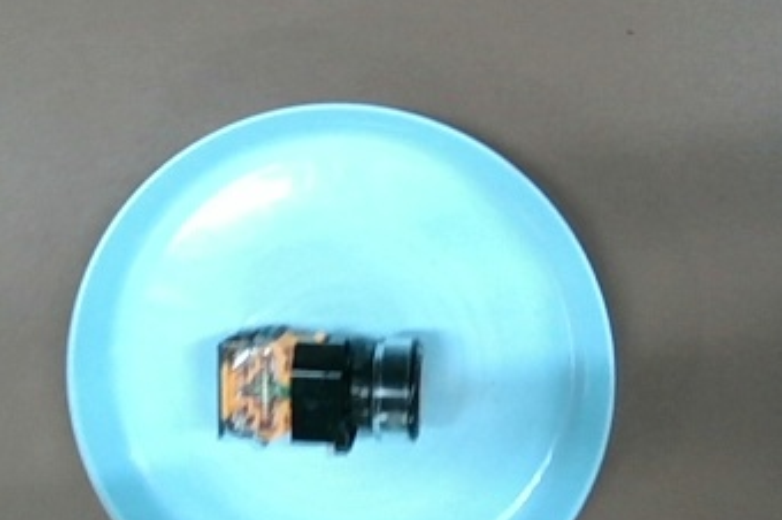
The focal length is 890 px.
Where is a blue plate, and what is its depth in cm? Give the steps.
Pixel: (336, 215)
Edge pixels: (67, 373), (612, 373)
Size in the image = 612 − 67 = 545 px
Physical size ≈ 18.5 cm
Distance = focal length × physical size / size in the image = 890 × 18.5 / 545 = 30.2 cm
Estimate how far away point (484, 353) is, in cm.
30.8
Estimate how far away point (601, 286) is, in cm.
31.2
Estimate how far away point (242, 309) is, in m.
0.312
